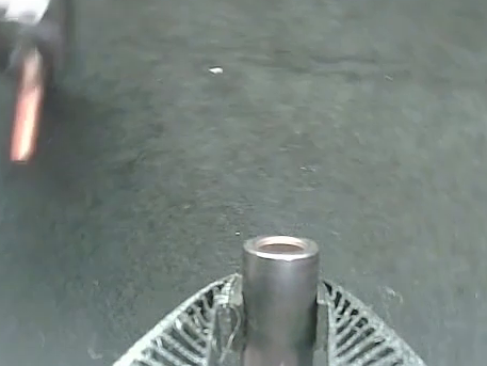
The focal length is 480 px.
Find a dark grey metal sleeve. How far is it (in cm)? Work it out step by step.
Position in the image: (281, 288)
Edges: (245, 315), (315, 315)
Span in the image = 315 - 245 = 70 px
True span: about 1.7 cm
Distance = focal length * true span / span in the image = 480 * 1.7 / 70 = 11.7 cm
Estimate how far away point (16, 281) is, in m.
0.235
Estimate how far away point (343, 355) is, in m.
0.100
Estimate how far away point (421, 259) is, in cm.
21.9
